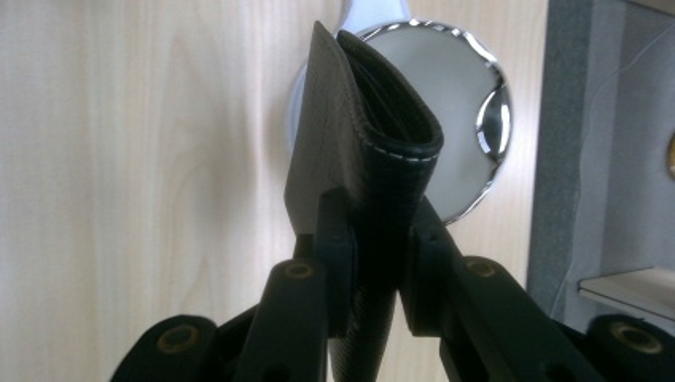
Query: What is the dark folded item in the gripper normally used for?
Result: Carrying cash and cards
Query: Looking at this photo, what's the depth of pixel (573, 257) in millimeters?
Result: 1510
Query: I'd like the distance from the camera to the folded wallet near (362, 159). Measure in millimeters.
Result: 77
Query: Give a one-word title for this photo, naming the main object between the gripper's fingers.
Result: Wallet
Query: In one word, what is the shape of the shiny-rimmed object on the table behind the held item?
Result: Round
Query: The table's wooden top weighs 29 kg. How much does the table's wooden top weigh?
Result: The table's wooden top weighs 29 kg.
